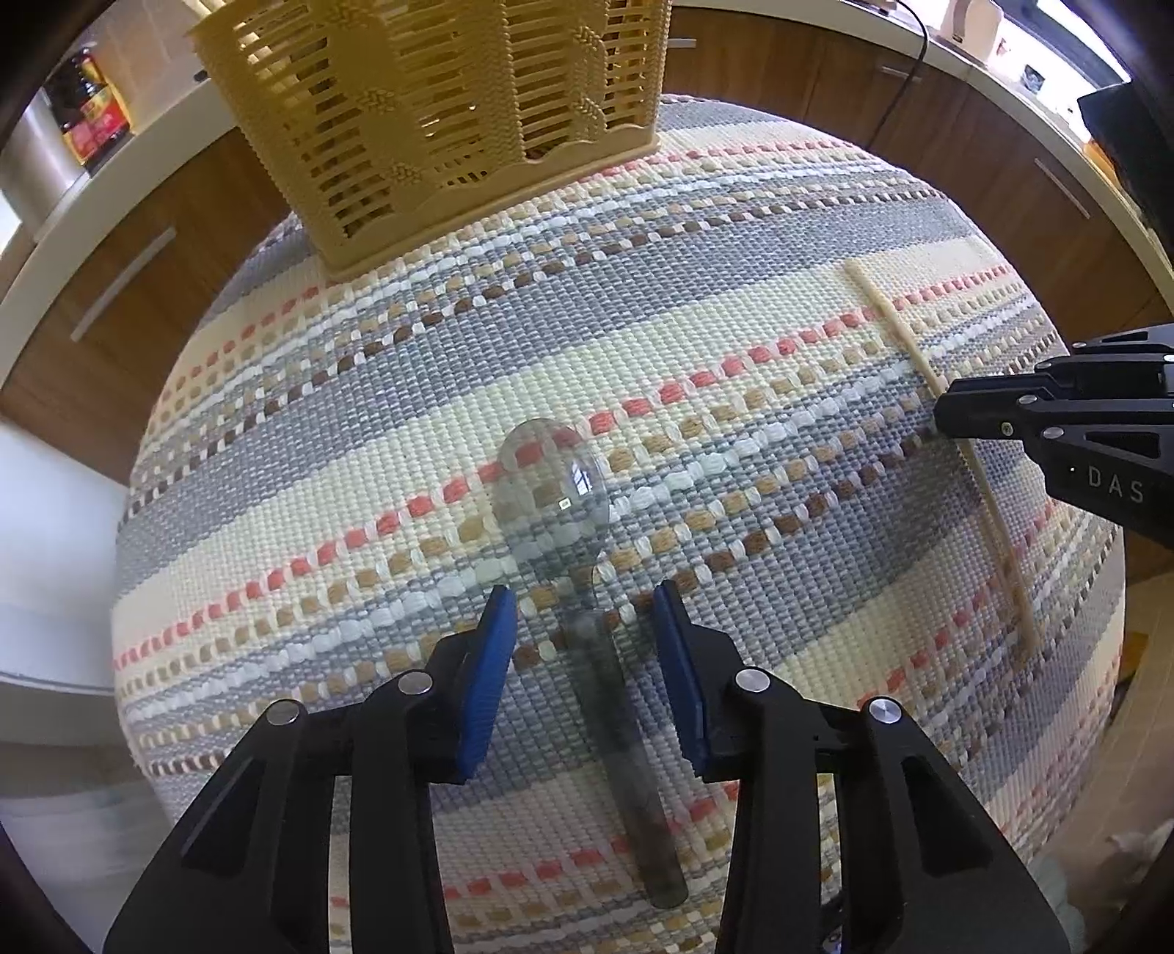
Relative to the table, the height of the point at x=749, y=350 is 0 centimetres.
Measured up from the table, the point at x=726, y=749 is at 6 centimetres.
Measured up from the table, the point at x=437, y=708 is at 5 centimetres.
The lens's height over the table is 13 centimetres.
